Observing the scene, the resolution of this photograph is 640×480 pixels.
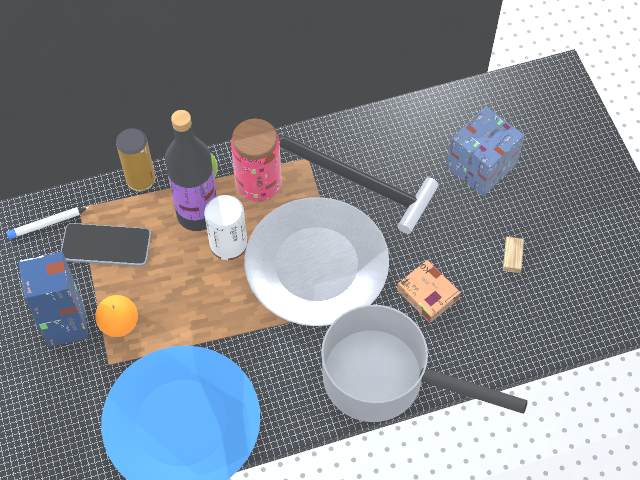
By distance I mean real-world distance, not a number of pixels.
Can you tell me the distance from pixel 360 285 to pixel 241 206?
0.815 ft

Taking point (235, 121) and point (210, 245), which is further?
point (235, 121)

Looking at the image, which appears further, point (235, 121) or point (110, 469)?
point (235, 121)

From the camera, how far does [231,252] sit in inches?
80.55

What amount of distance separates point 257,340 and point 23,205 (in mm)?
501

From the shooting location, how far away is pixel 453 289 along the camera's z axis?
202.2 cm

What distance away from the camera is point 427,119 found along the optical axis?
221.9 centimetres

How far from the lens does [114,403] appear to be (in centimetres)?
193.4

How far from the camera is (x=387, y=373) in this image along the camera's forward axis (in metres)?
1.974

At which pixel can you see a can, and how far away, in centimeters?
(135, 159), 204.3 centimeters

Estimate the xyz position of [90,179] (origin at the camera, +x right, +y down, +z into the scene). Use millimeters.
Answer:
(-417, -110, 2155)

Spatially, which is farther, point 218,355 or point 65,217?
point 65,217

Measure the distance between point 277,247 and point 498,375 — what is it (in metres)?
0.441

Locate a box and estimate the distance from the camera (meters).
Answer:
(484, 150), 2.070 meters

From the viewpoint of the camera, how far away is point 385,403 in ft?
6.101

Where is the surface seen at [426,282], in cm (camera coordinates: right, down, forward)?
(18.2, 7.3, 202.8)

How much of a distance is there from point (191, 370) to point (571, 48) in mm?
1877

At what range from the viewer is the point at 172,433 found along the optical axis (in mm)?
1923

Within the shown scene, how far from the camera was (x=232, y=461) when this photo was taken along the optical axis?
189.0 centimetres
